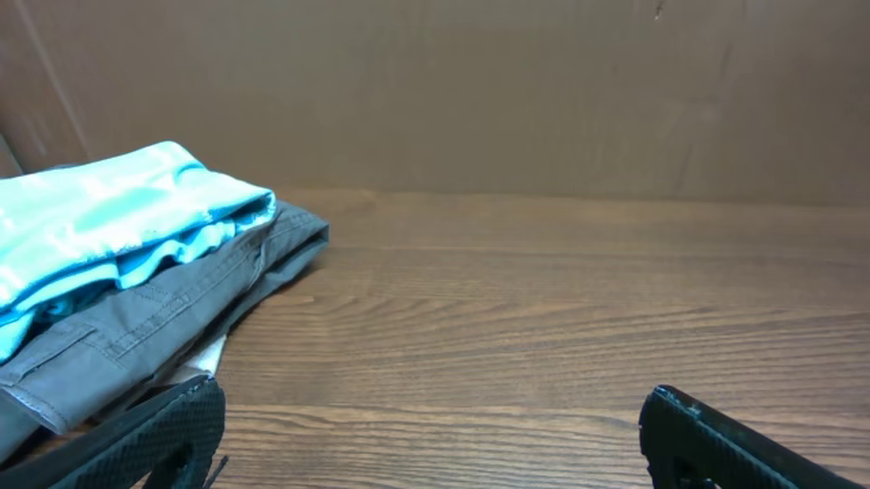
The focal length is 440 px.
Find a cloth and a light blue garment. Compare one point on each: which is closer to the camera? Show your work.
Cloth: at (118, 344), depth ≈ 25.4 cm
Light blue garment: at (113, 215), depth ≈ 31.6 cm
Compare the depths: 25.4 < 31.6
Closer: cloth
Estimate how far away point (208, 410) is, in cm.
9.0
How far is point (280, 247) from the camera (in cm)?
38.5
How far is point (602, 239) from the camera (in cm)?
51.9
